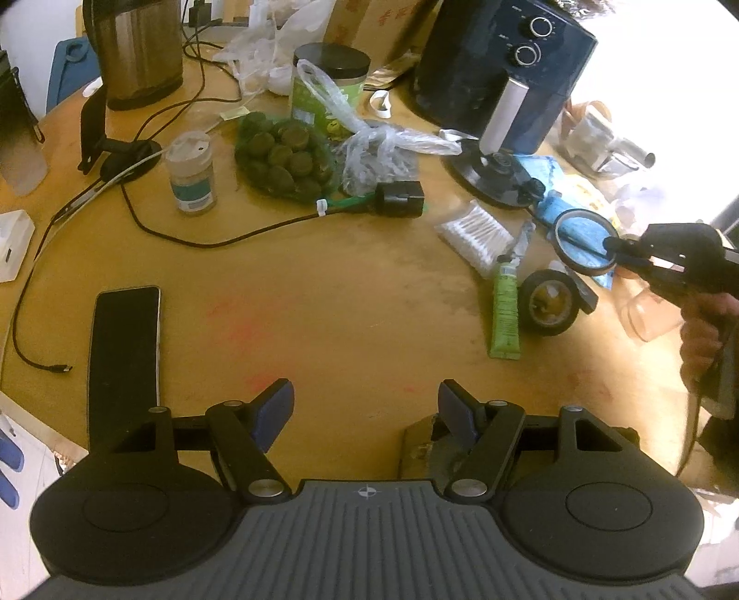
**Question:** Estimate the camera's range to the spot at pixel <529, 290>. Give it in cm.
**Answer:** 33.7

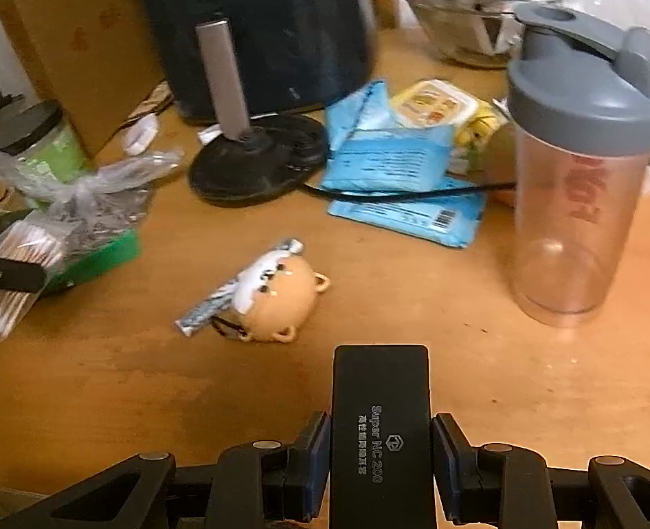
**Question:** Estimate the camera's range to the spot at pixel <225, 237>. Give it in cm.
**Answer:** 48.0

